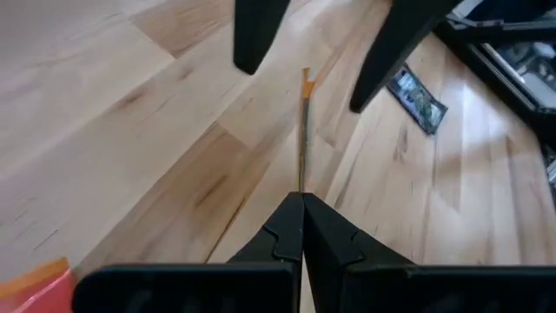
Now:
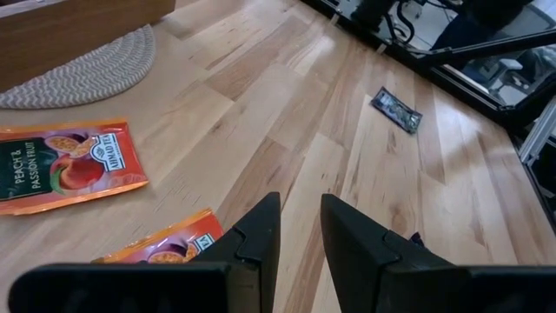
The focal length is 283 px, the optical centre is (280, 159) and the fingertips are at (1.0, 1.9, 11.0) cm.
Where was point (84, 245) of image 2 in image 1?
out of view
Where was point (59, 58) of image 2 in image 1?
out of view
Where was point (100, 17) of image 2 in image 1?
out of view
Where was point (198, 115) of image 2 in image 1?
[102, 73]
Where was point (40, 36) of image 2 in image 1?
out of view
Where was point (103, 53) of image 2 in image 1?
out of view
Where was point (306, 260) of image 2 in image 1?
out of view
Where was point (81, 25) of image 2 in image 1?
out of view
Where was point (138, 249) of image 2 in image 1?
out of view
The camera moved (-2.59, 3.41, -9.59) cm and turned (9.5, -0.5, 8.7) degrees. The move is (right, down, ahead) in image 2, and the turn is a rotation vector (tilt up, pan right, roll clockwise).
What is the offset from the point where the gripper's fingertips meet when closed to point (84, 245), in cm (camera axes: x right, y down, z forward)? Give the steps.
Same point in image 1: out of view, so can't triangulate
Depth by eye ≈ 15.6 cm
Right of the camera = (x − centre x) × depth / focal length = (84 − 280) × 15.6 / 283 = -10.8 cm
Down from the camera = (y − centre y) × depth / focal length = (245 − 159) × 15.6 / 283 = 4.7 cm
From the fingertips = (right, down, depth) − fingertips = (-10.8, 4.7, 15.6) − (1.0, 1.9, 11.0) = (-11.8, 2.8, 4.6) cm
If I closed now, would that point be between the fingertips? no
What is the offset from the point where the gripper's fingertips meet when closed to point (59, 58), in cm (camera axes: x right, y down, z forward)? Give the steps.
Same point in image 1: out of view, so can't triangulate
Depth by eye ≈ 21.3 cm
Right of the camera ≈ -16.9 cm
Down from the camera ≈ -7.7 cm
From the fingertips = (right, down, depth) − fingertips = (-16.9, -7.7, 21.3) − (1.0, 1.9, 11.0) = (-17.9, -9.6, 10.3) cm
If I closed now, would that point be between the fingertips? no
